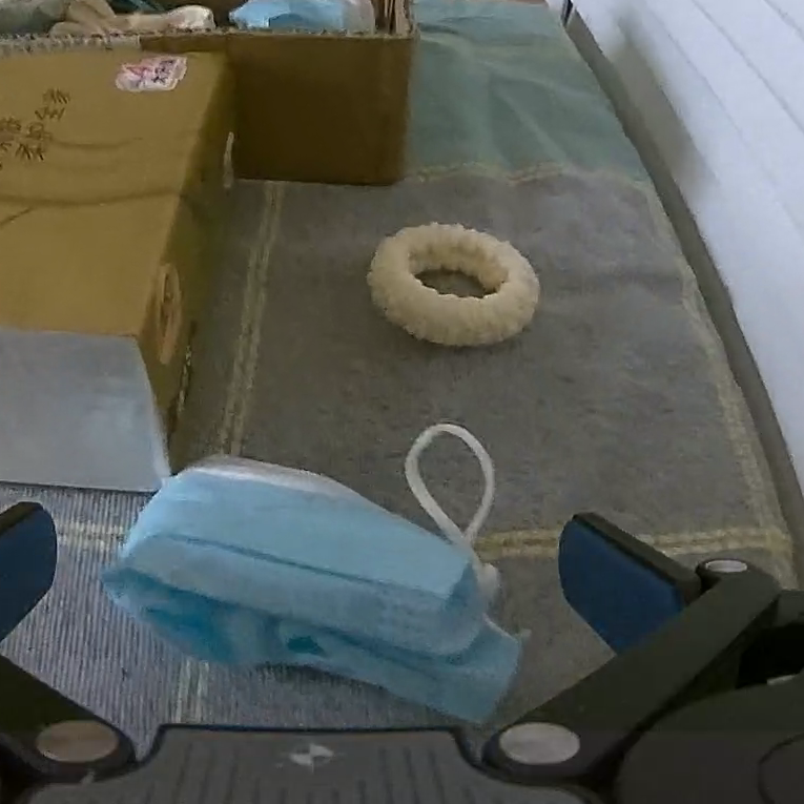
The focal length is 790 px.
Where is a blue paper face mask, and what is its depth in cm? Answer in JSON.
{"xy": [252, 564], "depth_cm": 13.5}
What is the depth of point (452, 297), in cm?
20.7
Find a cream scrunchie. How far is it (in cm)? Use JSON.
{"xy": [439, 317], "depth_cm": 20.6}
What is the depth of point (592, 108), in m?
0.327
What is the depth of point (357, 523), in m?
0.140
